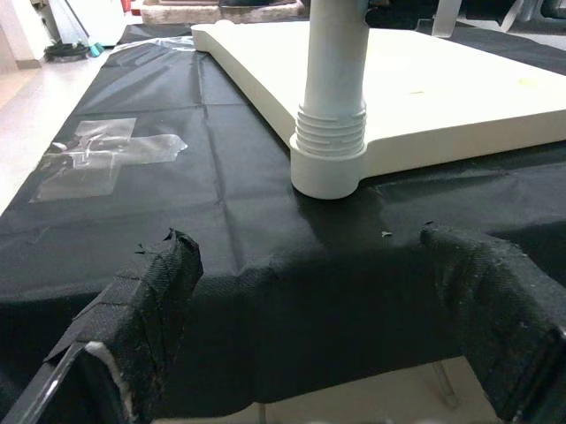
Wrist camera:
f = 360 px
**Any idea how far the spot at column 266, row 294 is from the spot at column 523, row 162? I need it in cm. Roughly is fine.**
26 centimetres.

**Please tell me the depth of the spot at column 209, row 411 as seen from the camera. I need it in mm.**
235 millimetres.

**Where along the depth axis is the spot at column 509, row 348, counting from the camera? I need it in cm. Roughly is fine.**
7 centimetres.

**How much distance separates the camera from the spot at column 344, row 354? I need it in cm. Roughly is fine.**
24 centimetres.

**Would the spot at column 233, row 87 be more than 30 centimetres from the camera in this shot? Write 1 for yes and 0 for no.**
1

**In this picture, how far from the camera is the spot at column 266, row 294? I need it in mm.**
212 millimetres.

